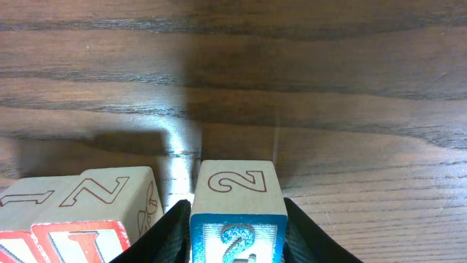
<question>To aim at the block at (238, 211), must I shift up or down in what my camera sees?</question>
<answer>Up.</answer>
<question>Tell me the sideways distance I'd have to cover to line up with the block at (238, 211).</question>
<answer>Right 0.003 m.</answer>
